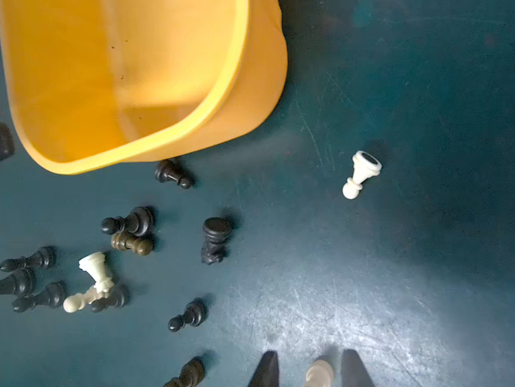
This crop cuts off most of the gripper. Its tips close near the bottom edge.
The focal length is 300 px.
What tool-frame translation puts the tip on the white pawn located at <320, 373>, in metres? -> 0.011 m right, 0.075 m down, 0.053 m forward.
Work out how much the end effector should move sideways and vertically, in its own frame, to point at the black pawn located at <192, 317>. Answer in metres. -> 0.075 m left, 0.072 m down.
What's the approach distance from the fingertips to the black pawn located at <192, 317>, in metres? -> Approximately 0.088 m.
